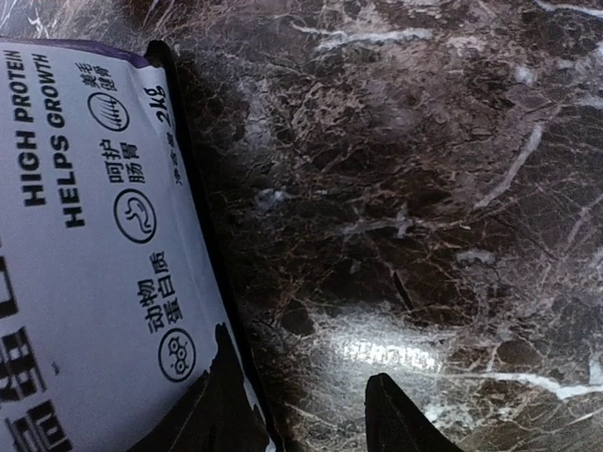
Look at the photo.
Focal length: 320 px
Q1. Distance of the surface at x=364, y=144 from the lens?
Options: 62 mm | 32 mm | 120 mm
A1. 120 mm

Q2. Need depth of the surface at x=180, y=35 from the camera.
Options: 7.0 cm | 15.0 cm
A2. 15.0 cm

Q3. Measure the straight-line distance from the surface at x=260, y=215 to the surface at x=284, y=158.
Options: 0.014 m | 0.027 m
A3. 0.027 m

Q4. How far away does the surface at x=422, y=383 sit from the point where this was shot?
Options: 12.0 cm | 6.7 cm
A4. 12.0 cm

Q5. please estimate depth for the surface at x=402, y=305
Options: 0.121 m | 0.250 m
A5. 0.121 m

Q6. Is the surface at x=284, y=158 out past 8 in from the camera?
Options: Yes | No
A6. No

